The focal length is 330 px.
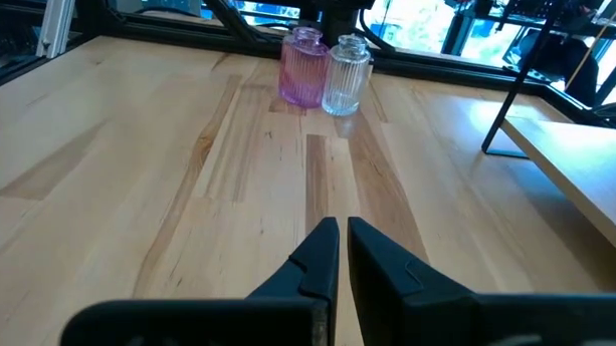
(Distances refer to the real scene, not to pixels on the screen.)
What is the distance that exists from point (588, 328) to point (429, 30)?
2.803 metres

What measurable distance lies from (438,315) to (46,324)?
196 millimetres

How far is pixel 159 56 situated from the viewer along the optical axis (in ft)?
1.520

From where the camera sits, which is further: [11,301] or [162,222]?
[162,222]

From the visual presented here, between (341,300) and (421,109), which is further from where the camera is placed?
(421,109)

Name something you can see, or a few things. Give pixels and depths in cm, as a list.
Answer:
- pink vase [303,67]: 37.4 cm

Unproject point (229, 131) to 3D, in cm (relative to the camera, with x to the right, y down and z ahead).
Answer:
(-7.8, -4.1, 32.8)

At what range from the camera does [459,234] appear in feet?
0.831

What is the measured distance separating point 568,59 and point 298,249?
10.211 ft

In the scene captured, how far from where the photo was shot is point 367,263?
79 mm

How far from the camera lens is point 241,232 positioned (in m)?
0.226

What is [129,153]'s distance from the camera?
0.917 ft

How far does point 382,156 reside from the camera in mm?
330

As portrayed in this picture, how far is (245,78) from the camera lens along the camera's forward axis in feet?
1.447

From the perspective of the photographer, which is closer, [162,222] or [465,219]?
[162,222]

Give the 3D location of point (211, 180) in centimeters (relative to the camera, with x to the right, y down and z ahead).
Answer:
(-7.8, 0.6, 26.6)

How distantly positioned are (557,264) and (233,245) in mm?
239

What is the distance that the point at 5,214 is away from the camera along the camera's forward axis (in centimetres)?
21.2
